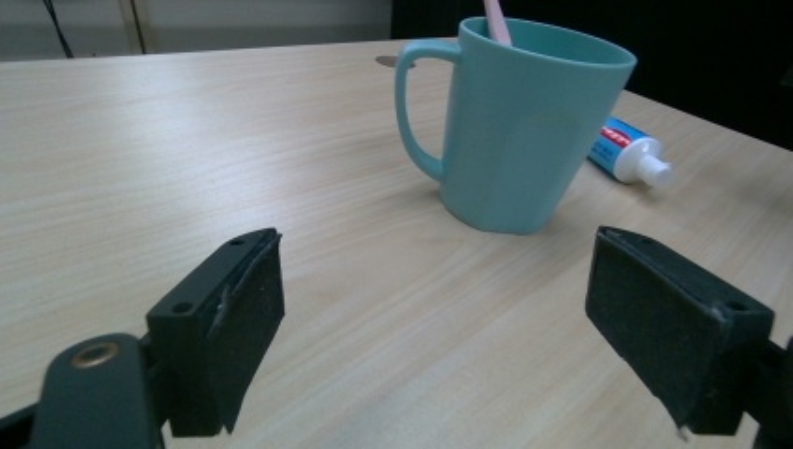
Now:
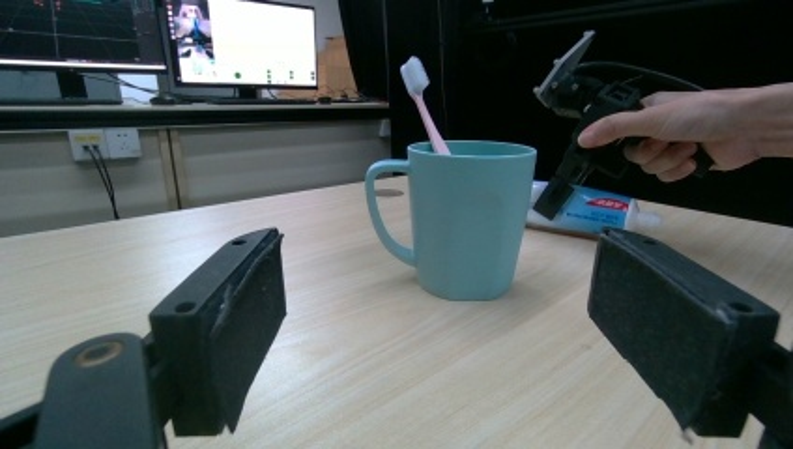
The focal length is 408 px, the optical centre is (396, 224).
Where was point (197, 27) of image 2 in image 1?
out of view
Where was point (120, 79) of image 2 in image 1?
out of view
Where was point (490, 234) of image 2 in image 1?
[551, 164]
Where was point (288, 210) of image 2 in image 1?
[278, 73]
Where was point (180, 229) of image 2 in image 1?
[141, 84]
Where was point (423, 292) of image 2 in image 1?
[447, 215]
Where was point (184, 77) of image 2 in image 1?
out of view
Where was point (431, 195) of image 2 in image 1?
[487, 103]
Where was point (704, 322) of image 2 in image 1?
on the gripper
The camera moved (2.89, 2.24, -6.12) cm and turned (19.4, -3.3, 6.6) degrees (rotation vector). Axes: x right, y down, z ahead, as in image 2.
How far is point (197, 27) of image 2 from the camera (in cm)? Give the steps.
Same point in image 1: out of view, so can't triangulate
Depth ≈ 156.4 cm
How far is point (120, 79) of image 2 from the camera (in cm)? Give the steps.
Same point in image 1: out of view, so can't triangulate
Depth ≈ 155.2 cm
